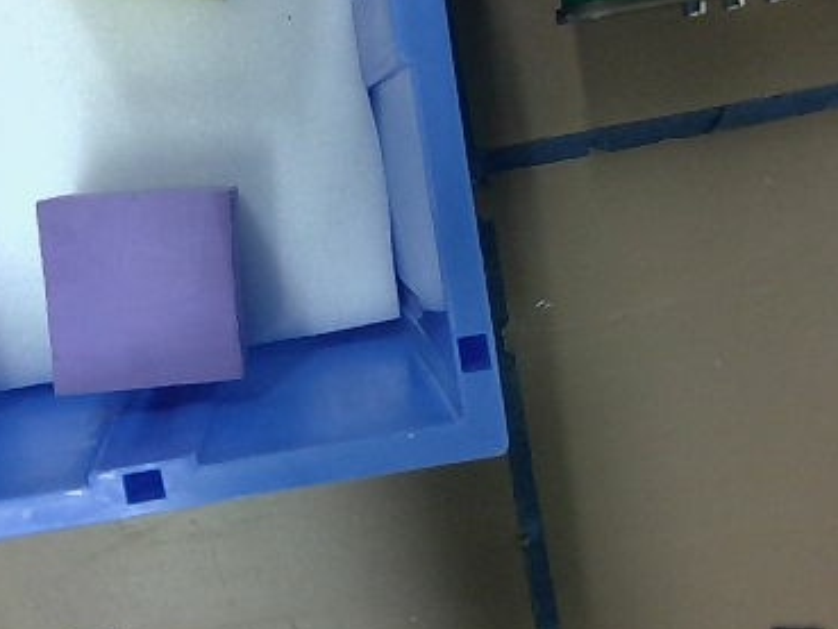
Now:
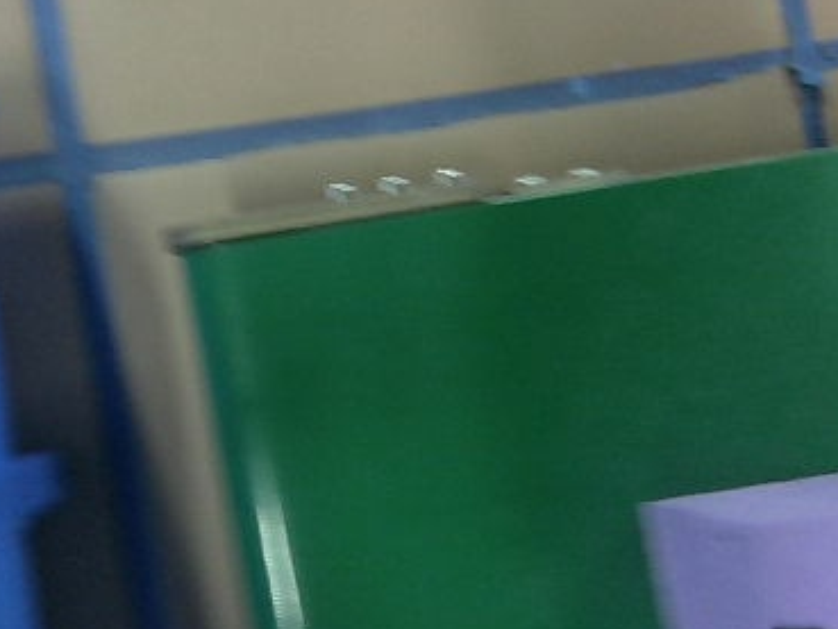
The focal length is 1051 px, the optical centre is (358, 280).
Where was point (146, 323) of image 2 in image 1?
out of view
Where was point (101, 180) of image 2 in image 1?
out of view
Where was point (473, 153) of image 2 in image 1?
out of view
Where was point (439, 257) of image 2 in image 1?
out of view
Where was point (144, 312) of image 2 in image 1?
out of view
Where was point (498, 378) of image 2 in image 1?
out of view
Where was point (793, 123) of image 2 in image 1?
out of view
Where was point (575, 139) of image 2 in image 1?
out of view
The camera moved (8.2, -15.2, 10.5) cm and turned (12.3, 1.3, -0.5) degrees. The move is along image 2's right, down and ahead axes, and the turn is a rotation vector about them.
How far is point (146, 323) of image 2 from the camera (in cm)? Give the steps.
Match in image 1: out of view, so can't triangulate
Depth by eye ≈ 31.9 cm
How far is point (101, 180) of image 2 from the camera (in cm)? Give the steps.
Match in image 1: out of view, so can't triangulate
Depth by eye ≈ 32.1 cm
